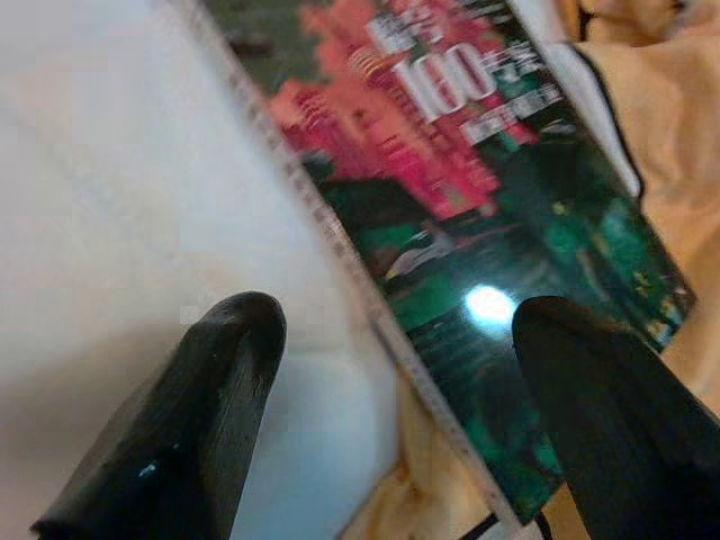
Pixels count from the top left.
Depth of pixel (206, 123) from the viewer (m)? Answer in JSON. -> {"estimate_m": 0.126}
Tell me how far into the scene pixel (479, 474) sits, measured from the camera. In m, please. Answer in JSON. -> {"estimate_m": 0.136}
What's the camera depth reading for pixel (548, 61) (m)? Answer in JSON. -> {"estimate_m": 0.201}
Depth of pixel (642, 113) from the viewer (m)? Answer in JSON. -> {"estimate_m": 0.231}
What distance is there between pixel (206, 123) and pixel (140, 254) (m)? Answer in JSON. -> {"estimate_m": 0.042}
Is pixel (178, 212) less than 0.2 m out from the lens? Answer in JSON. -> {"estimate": true}
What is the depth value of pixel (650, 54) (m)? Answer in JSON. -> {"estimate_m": 0.234}
